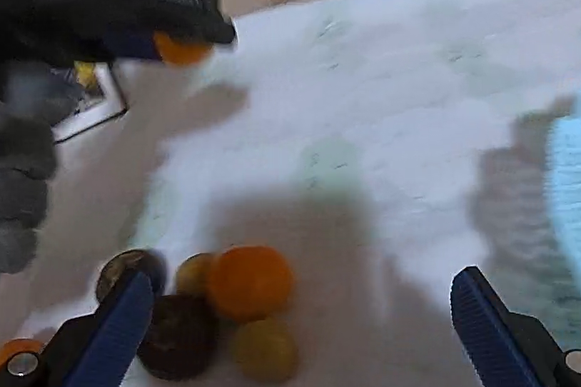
- Across, is the orange seen at column 248, row 280 bigger than 88 mm?
- no
- How far does the orange seen at column 248, row 280 lie from the point of view of this shot?
- around 182 mm
